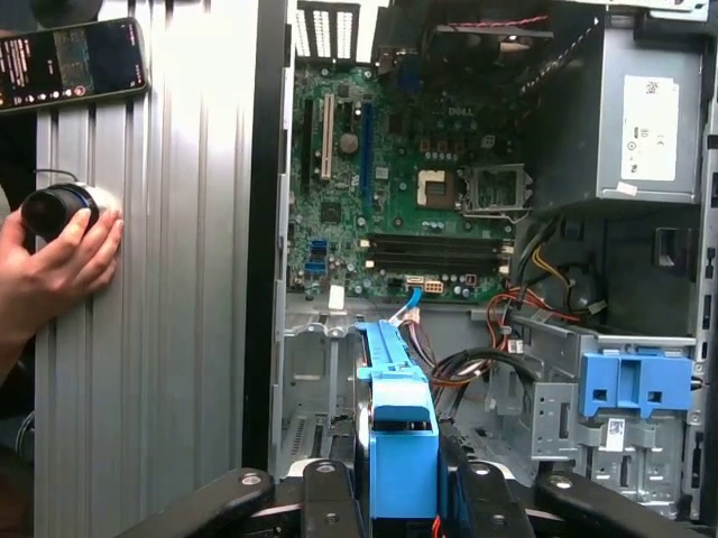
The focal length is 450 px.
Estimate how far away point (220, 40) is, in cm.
47.8
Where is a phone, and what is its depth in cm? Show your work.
Pixel: (93, 61)
Edges: (64, 28), (75, 103)
Size in pixels = sqrt((75 - 64)^2 + (103 - 28)^2) = 76 px
Actual size ≈ 7.8 cm
Distance from the camera = focal length * actual size / size in pixels = 450 * 7.8 / 76 = 46.2 cm
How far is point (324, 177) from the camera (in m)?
0.464
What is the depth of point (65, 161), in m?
0.479
